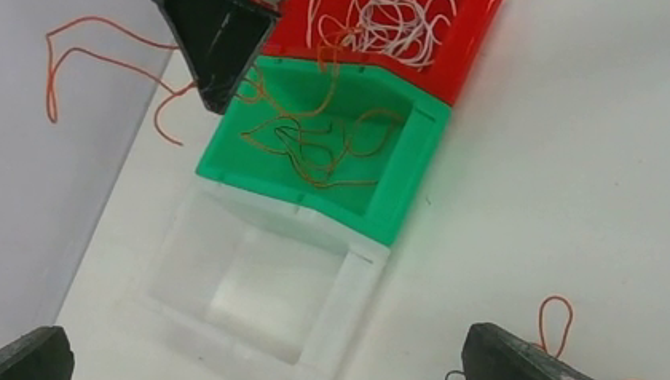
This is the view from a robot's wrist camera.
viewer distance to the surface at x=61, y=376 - 13.3 cm
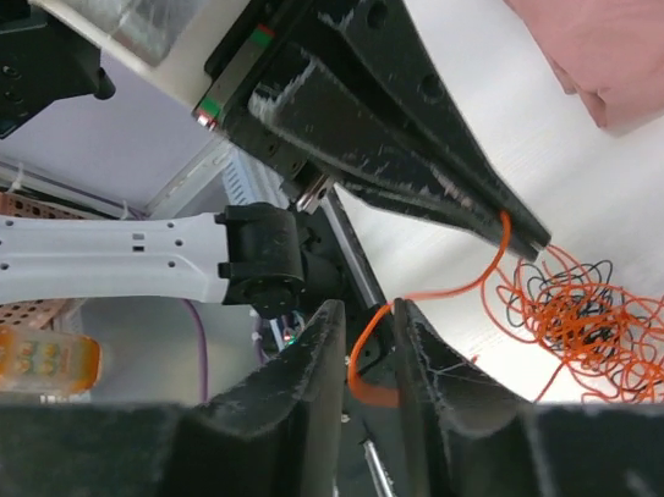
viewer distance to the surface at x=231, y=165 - 71.6 cm
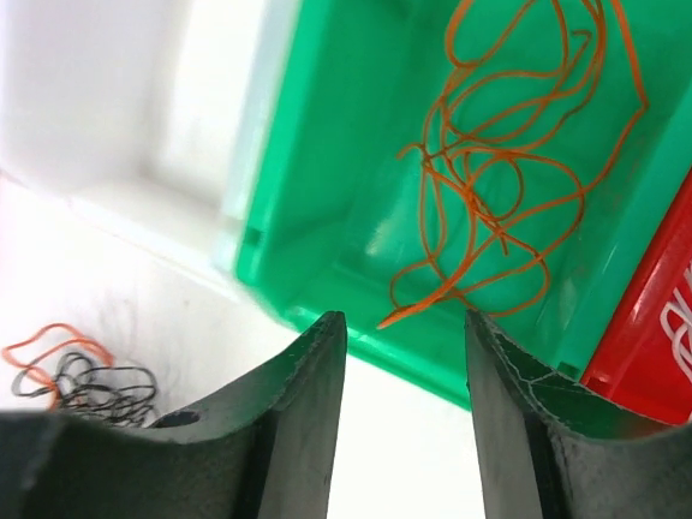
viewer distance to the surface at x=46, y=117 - 23.1 cm
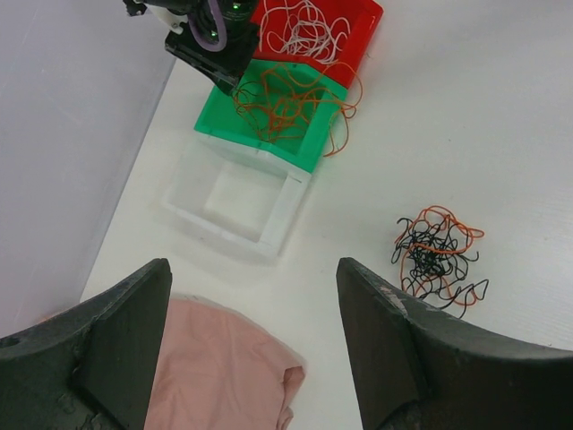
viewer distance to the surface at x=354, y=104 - 53.0 cm
